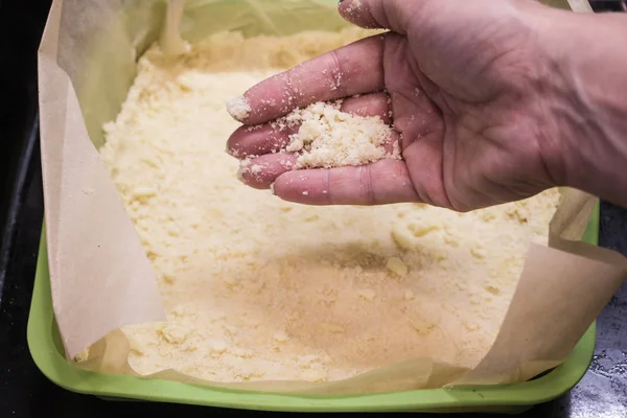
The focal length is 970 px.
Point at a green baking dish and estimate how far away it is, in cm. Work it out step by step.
Location: (295, 402)
Edge pixels: (36, 361), (566, 390)
Apparent span = sqrt((566 - 36)^2 + (390 - 361)^2) = 531 px
Real span: about 24.0 cm
Depth = focal length * real span / apparent span = 970 * 24.0 / 531 = 43.8 cm
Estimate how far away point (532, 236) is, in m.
0.512
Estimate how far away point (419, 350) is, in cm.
47.6
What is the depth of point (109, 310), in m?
0.442
